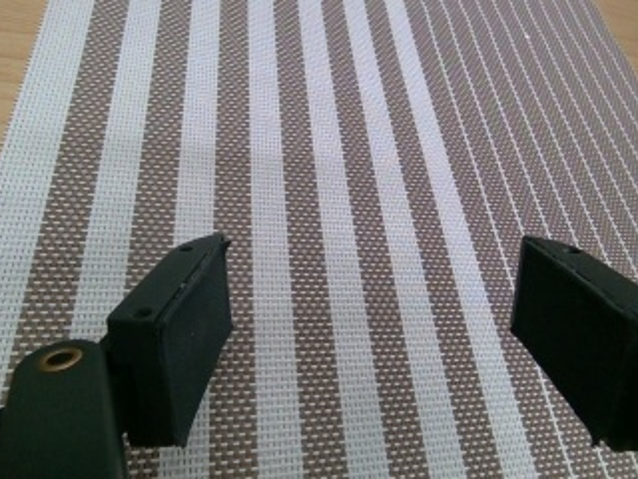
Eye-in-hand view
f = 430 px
Q: The spot at pixel (407, 40) or the spot at pixel (46, 250), which one's closer?
A: the spot at pixel (46, 250)
Q: How far into the scene is the spot at pixel (515, 350), counting from the camera?
A: It's about 140 millimeters away.
Q: Work out how far the spot at pixel (483, 368) is from the camera's viewpoint.
A: That's 134 millimeters.
Q: What is the distance between the camera and the spot at pixel (383, 368)?
A: Roughly 126 millimeters from the viewpoint.
Q: How much distance separates the camera from the spot at pixel (230, 228)?
A: That's 134 millimeters.
Q: At what distance from the camera does the spot at pixel (341, 178) appear?
A: 154 millimeters from the camera.
